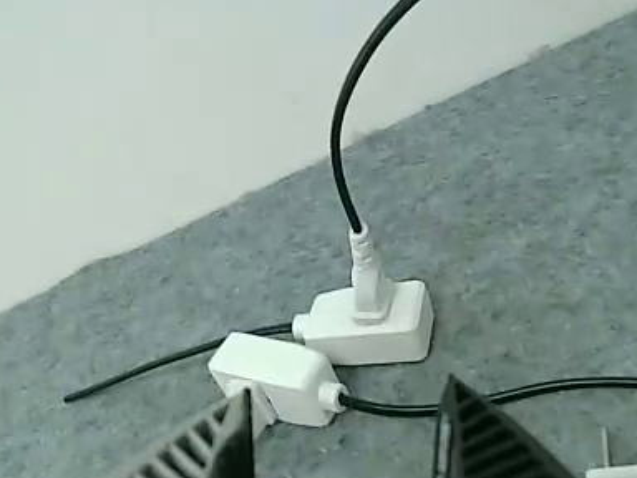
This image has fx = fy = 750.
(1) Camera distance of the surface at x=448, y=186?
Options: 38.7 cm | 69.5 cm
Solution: 38.7 cm
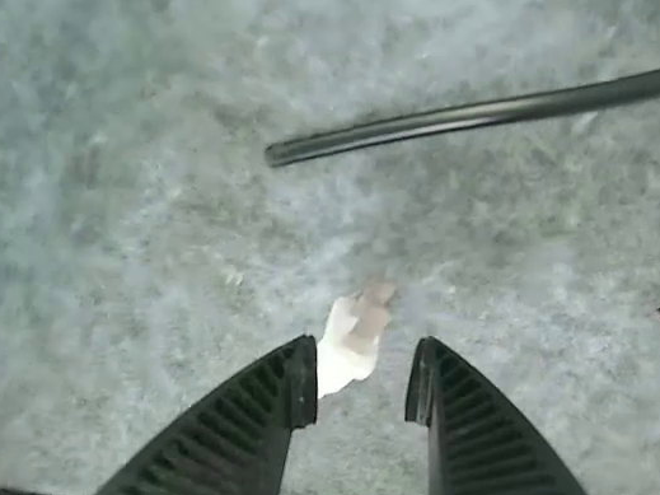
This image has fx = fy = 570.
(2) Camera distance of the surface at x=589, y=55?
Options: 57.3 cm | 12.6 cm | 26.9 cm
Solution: 12.6 cm
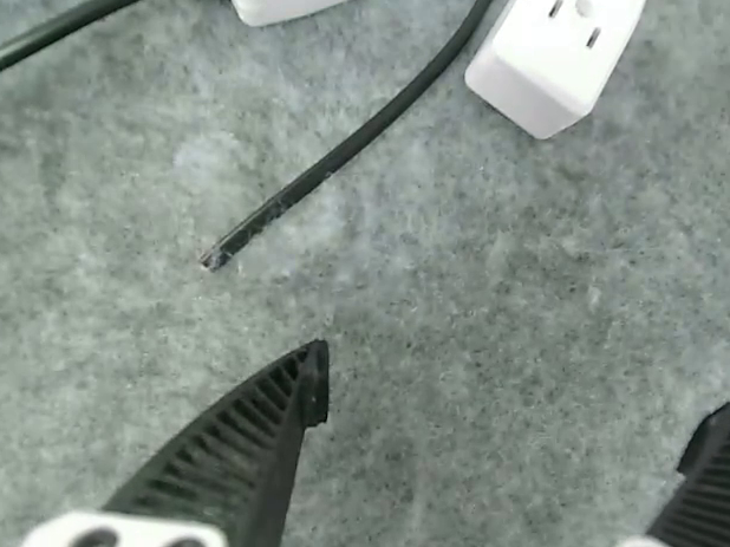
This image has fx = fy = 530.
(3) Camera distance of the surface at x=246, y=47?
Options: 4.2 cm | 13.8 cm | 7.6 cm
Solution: 13.8 cm
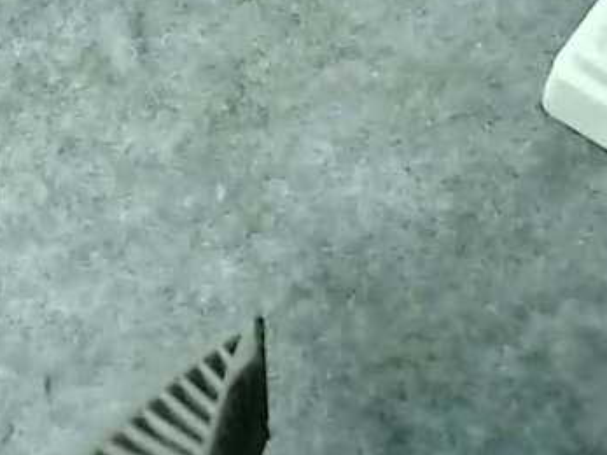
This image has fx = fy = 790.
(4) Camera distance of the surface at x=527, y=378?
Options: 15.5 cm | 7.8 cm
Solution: 15.5 cm
